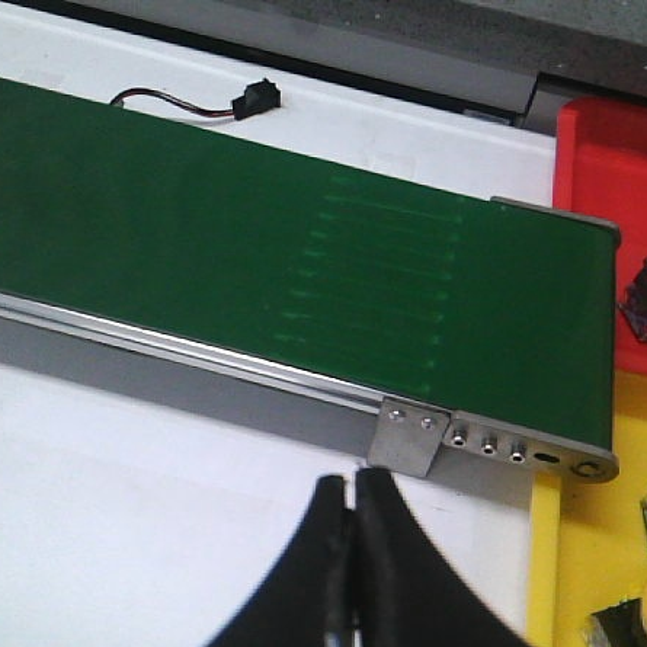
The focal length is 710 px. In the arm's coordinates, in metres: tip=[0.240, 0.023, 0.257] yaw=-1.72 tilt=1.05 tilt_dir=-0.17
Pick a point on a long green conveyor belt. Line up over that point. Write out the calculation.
Long green conveyor belt: at (370, 287)
Going straight down, the gripper lands: below the image
Error right in the image ≈ 0.017 m
Error up in the image ≈ 0.211 m
Image right, in the arm's axes = (cos(yaw), sin(yaw)) = (cos(-1.72), sin(-1.72)) = (-0.149, -0.989)
Image up, in the arm's axes = (-sin(yaw), cos(yaw)) = (0.989, -0.149)
Move = error right × image right + error up × image up = 0.017 × (-0.149, -0.989) + 0.211 × (0.989, -0.149) = (0.206, -0.048) m
Target = tip + move = (0.240, 0.023) + (0.206, -0.048) = (0.446, -0.025) m
Distance to move = √(0.206² + (-0.048)²) = 0.212 m
Lined up to begin with (within 0.02 m)? 0.212 ≥ 0.02, so no
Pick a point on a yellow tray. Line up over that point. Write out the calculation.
Yellow tray: at (592, 560)
Going straight down, the gripper lands: below the image
Error right in the image ≈ 0.132 m
Error up in the image ≈ 0.094 m
Image right, in the arm's axes = (cos(yaw), sin(yaw)) = (cos(-1.72), sin(-1.72)) = (-0.149, -0.989)
Image up, in the arm's axes = (-sin(yaw), cos(yaw)) = (0.989, -0.149)
Move = error right × image right + error up × image up = 0.132 × (-0.149, -0.989) + 0.094 × (0.989, -0.149) = (0.073, -0.145) m
Target = tip + move = (0.240, 0.023) + (0.073, -0.145) = (0.313, -0.122) m
Distance to move = √(0.073² + (-0.145)²) = 0.162 m
Lined up to begin with (within 0.02 m)? 0.162 ≥ 0.02, so no
